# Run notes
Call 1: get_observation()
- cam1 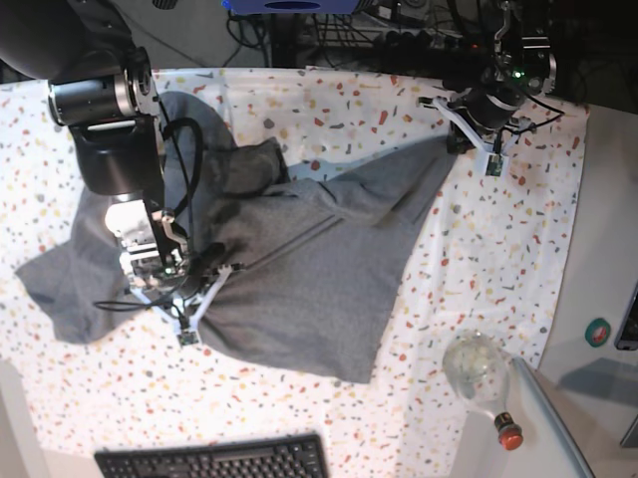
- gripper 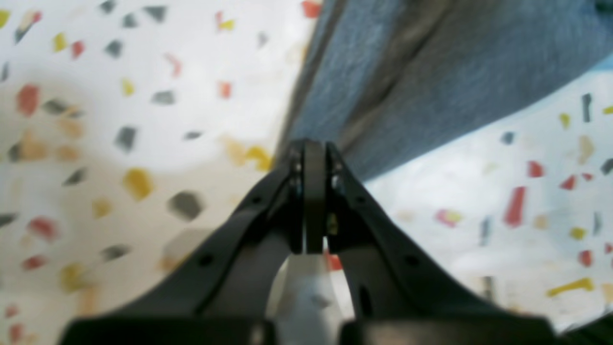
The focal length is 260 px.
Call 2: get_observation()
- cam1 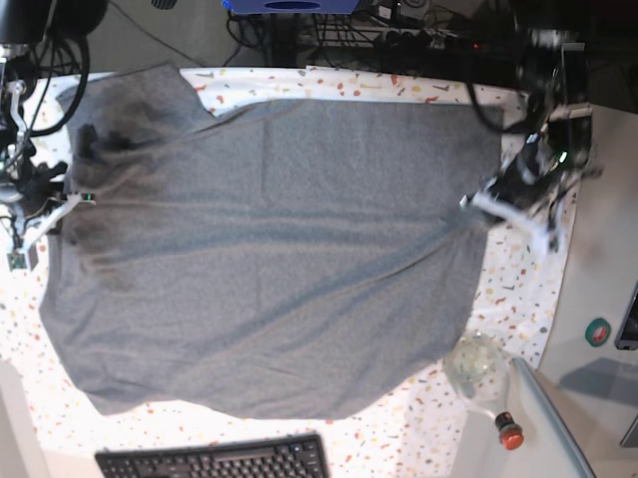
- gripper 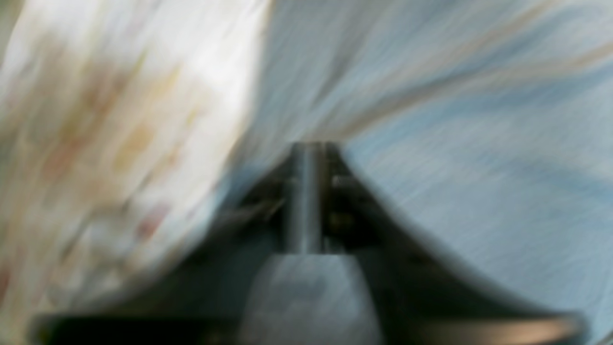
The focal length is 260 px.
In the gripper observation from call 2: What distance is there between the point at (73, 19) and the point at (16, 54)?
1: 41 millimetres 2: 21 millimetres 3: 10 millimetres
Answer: 1
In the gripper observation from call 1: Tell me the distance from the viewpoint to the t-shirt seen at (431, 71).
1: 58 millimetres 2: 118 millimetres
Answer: 2
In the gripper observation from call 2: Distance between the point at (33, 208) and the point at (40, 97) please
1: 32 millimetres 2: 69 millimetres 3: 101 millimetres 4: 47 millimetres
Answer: 2
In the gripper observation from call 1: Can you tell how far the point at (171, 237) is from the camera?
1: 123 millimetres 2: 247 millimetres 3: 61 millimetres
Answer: 1
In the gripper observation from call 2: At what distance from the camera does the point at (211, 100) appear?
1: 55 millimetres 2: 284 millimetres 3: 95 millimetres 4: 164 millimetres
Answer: 4
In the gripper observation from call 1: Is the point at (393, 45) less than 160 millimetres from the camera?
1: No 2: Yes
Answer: 2
